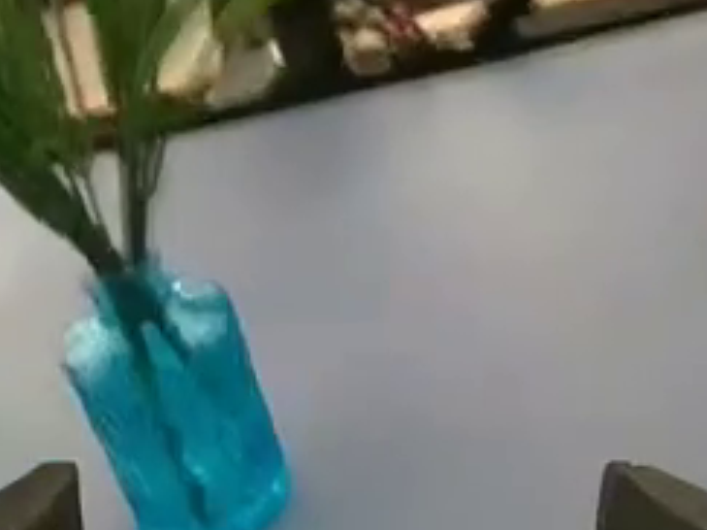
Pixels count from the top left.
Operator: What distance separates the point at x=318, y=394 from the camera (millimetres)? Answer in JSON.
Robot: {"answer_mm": 411}
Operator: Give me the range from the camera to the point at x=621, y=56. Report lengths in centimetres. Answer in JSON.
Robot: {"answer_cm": 67.8}
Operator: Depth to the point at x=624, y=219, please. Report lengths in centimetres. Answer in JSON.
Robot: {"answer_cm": 48.5}
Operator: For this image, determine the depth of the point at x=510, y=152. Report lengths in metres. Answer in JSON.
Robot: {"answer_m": 0.583}
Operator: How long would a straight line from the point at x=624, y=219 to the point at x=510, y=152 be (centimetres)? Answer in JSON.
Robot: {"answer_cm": 11.5}
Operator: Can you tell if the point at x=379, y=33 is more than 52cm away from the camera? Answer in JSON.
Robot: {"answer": true}
